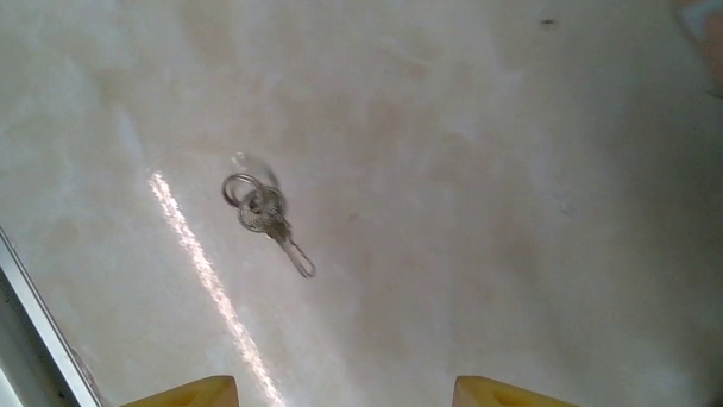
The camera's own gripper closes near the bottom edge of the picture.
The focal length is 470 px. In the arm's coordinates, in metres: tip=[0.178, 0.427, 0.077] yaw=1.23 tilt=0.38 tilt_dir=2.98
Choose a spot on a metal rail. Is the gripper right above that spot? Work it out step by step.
Metal rail: at (10, 313)
Going straight down, the gripper lands at: (358, 313)
Offset right in the picture: about -0.126 m
Offset up in the picture: about -0.002 m
Picture right, in the arm's axes = (cos(yaw), sin(yaw)) = (cos(1.23), sin(1.23)) = (0.334, 0.942)
Picture up, in the arm's axes = (-sin(yaw), cos(yaw)) = (-0.942, 0.334)
Move = offset right * picture right + offset up * picture up = -0.126 * (0.334, 0.942) + (-0.002) * (-0.942, 0.334) = (-0.040, -0.119) m
New position = tip + move = (0.178, 0.427) + (-0.040, -0.119) = (0.138, 0.308) m
Length of the move = sqrt((-0.040)^2 + (-0.119)^2) = 0.126 m
Lined up (within 0.02 m)? 0.126 >= 0.02, so no
